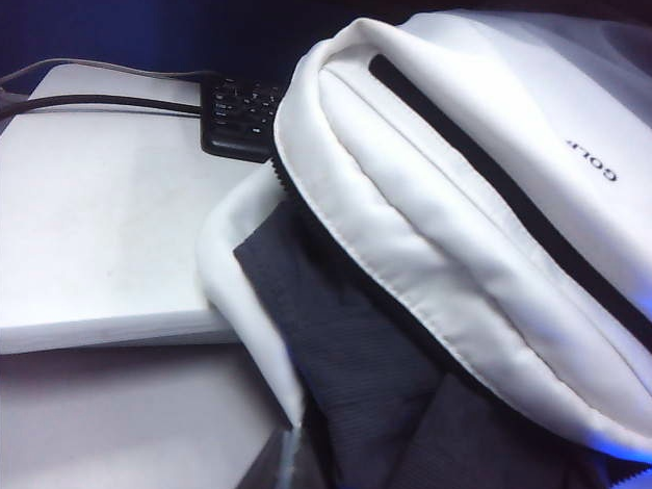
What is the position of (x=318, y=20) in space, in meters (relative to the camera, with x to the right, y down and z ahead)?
(-0.009, -0.269, 0.571)

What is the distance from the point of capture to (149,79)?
53.2 cm

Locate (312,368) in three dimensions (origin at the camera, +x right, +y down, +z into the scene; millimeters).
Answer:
(-6, 54, 204)

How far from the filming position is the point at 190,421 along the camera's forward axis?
0.831 ft

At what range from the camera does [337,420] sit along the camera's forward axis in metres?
0.19

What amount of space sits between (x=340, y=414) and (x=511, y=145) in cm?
13.2

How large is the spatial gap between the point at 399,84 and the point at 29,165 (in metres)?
0.26

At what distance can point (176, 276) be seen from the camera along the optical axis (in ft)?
0.88

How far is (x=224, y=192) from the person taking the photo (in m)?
0.36

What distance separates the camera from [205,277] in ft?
0.81

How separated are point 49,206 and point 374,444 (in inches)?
9.44

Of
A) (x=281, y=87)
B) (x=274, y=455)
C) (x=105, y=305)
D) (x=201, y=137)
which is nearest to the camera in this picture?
(x=274, y=455)

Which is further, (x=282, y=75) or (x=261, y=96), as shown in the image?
(x=282, y=75)

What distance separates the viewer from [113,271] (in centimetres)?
26.1

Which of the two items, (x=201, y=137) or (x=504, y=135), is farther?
(x=201, y=137)

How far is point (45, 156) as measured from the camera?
342 mm

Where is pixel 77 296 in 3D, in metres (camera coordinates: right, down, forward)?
(-0.124, 0.026, 0.240)

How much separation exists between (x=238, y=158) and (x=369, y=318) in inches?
9.90

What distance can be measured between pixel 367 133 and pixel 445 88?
41mm

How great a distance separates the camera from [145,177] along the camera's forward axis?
351 mm

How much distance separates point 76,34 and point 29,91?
0.08 m

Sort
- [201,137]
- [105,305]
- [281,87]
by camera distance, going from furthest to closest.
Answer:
[281,87] → [201,137] → [105,305]

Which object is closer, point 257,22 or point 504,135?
point 504,135
